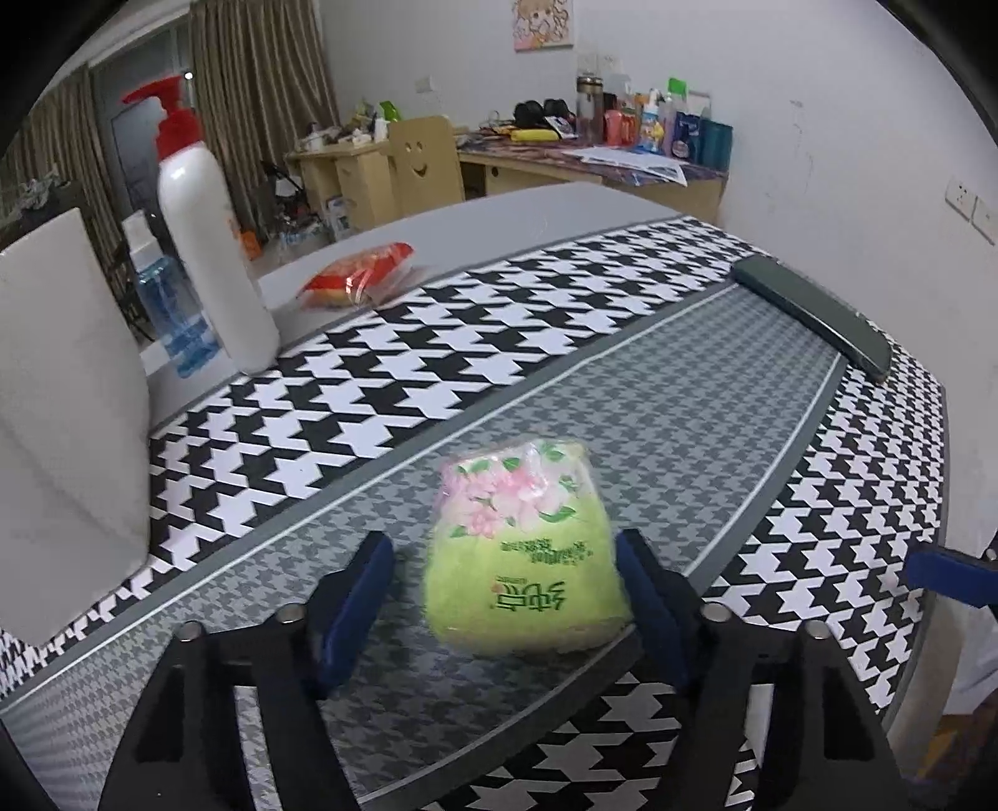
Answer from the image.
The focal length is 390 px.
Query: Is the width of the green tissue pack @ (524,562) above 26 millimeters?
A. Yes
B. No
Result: A
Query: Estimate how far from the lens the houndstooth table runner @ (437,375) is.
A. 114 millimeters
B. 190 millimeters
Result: B
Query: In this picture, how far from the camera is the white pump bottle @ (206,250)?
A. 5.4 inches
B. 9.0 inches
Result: A
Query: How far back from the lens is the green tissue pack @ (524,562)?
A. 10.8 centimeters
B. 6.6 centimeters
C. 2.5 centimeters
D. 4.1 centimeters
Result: A
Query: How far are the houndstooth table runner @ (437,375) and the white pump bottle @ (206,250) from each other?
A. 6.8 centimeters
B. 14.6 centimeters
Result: B
